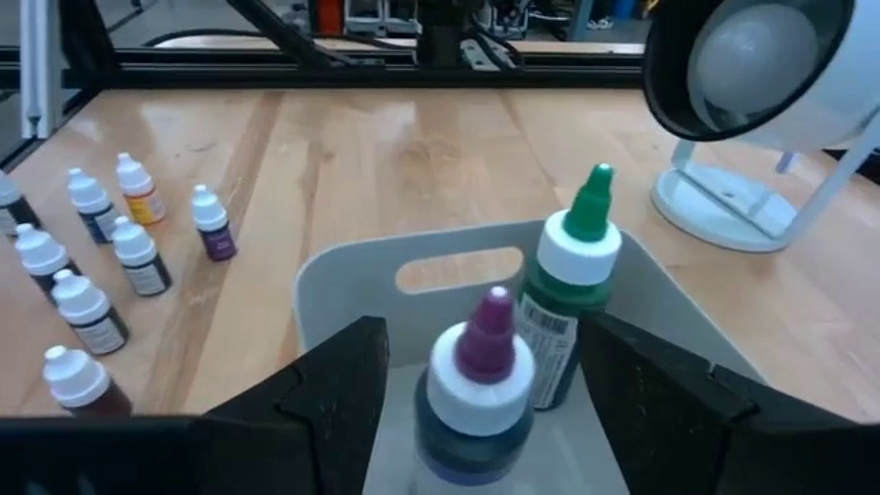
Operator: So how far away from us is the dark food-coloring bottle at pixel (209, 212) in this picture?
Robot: 257 millimetres.
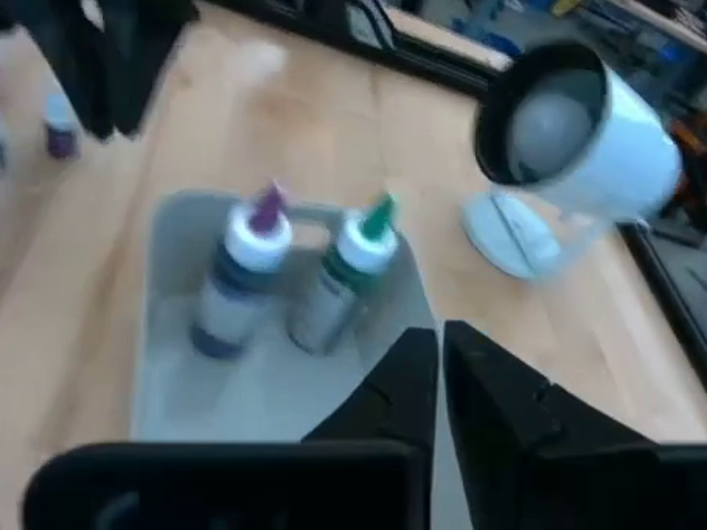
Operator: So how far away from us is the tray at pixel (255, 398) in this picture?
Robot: 278 millimetres.
